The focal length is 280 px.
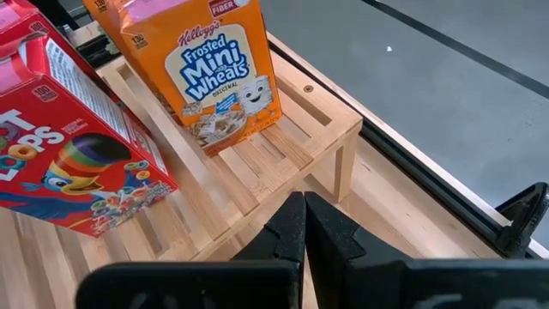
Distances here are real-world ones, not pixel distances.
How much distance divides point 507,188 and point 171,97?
140.7 cm

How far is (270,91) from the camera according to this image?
0.208 meters

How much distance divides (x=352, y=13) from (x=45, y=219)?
204.3 cm

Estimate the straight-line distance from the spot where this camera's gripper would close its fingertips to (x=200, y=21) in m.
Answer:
0.108

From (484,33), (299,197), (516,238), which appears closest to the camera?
(299,197)

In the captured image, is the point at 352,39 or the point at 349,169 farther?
the point at 352,39

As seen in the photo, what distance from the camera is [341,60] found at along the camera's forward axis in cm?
163.2

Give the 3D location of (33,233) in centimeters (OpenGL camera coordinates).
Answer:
(-19.6, -6.3, -22.2)

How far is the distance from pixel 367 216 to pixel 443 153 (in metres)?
1.092

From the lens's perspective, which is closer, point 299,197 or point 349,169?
point 299,197

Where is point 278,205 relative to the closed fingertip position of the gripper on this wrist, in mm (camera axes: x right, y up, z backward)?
(-10, -21, -114)

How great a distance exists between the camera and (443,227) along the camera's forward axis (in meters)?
0.342

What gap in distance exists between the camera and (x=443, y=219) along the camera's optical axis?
1.139 feet

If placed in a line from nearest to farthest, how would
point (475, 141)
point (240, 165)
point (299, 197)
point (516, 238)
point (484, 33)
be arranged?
point (299, 197)
point (240, 165)
point (516, 238)
point (475, 141)
point (484, 33)

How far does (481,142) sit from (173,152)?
1.434 m

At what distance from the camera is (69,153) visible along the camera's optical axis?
0.149 metres

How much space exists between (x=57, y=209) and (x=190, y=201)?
8.3cm

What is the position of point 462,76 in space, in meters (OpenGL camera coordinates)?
(0.973, 0.416, -1.462)

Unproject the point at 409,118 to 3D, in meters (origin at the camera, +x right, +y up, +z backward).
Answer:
(0.645, 0.181, -1.368)

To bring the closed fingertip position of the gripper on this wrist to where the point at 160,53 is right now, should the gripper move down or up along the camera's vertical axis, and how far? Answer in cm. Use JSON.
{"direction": "up", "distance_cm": 7.3}

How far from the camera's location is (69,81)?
136mm

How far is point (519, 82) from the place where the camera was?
139.7 centimetres

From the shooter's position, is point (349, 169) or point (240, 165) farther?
point (349, 169)

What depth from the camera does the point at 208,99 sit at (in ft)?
0.618

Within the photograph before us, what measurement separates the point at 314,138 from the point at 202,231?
0.371 ft

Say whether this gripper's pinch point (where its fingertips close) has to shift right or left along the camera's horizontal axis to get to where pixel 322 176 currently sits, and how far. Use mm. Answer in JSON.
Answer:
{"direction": "right", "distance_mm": 52}

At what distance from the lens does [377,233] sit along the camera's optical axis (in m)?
0.351
